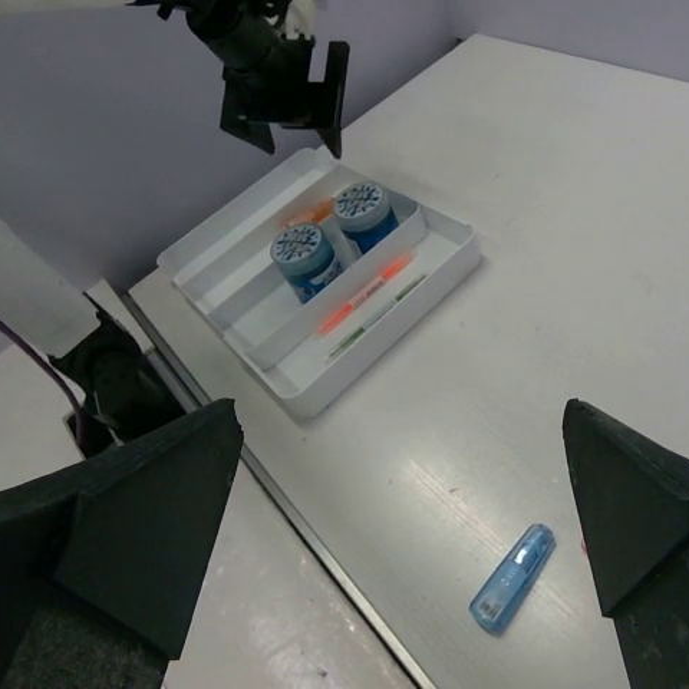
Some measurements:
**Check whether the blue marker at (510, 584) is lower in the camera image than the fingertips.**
yes

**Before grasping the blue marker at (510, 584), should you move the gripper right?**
yes

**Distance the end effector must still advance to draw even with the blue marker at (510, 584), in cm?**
4.5

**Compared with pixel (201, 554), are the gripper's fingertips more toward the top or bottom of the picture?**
top

